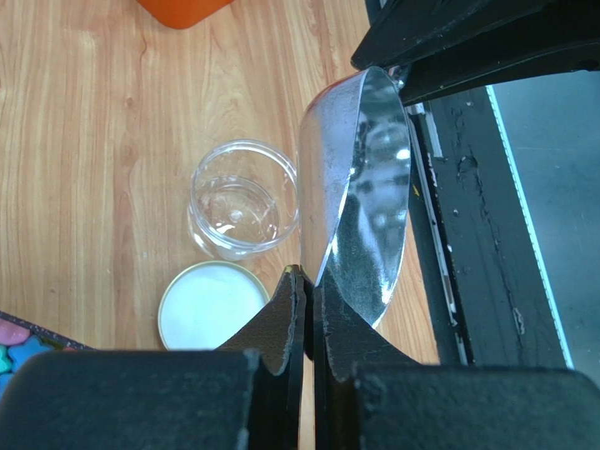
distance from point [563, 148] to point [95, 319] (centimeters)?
57.6 cm

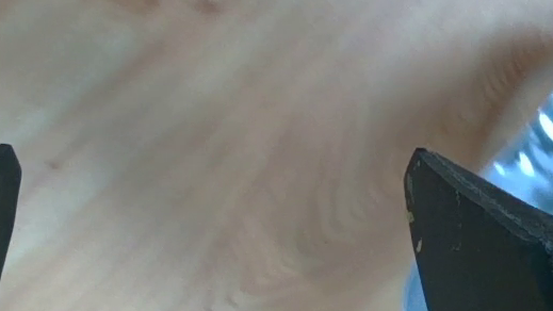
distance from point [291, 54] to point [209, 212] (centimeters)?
6.4 cm

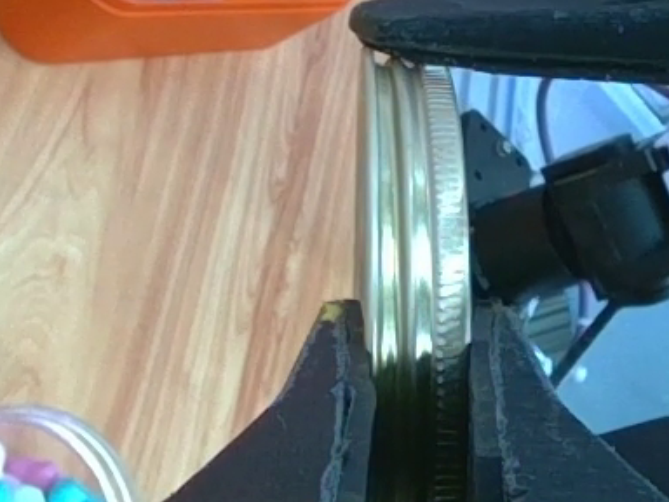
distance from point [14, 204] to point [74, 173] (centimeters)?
3.4 cm

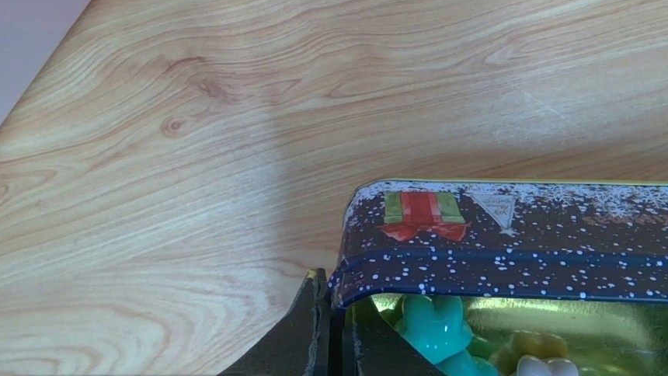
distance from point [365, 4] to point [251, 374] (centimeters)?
13.4 cm

